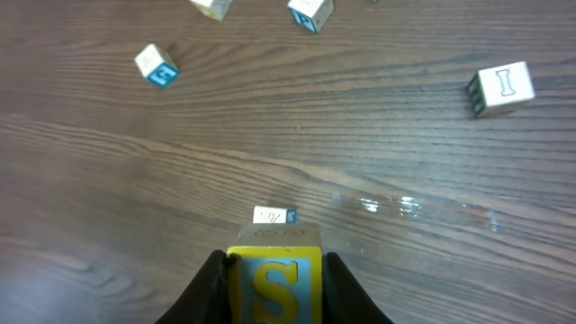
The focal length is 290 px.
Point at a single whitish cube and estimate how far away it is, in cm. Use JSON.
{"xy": [274, 216], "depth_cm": 25.4}
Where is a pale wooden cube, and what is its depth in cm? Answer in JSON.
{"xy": [274, 281], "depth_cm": 8.3}
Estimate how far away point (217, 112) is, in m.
0.32
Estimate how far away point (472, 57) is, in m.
0.25
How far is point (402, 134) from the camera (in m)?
0.26
